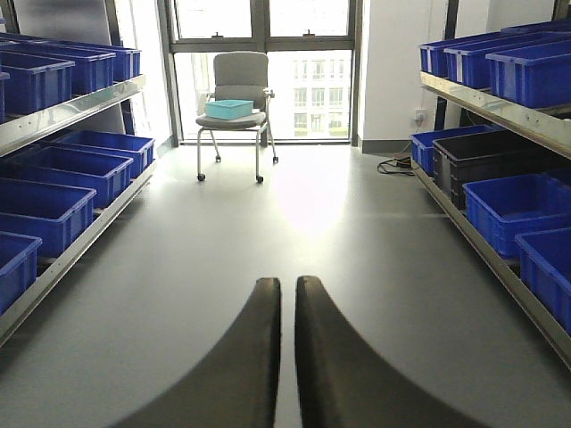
Quick one: depth of the point at 56,314?
(1) 1.70 meters (2) 2.52 meters
1
Between the point at 211,319 and the point at 449,19, which is further from where the shot was taken?
(1) the point at 449,19 (2) the point at 211,319
1
how much farther is the point at 541,179 compared to the point at 329,336
(1) 1.72 meters (2) 3.11 meters
1
i need the depth for the point at 462,380
(1) 1.35 meters (2) 0.65 meters (3) 2.81 meters (4) 5.85 meters
1
How far into the scene is the point at 367,242, counting from the camera?
(1) 2.20 meters (2) 0.96 meters (3) 1.46 meters (4) 3.33 meters
1
Can you estimate how far the point at 211,319 is from the point at 56,314?
(1) 1.30 meters (2) 0.60 meters
2
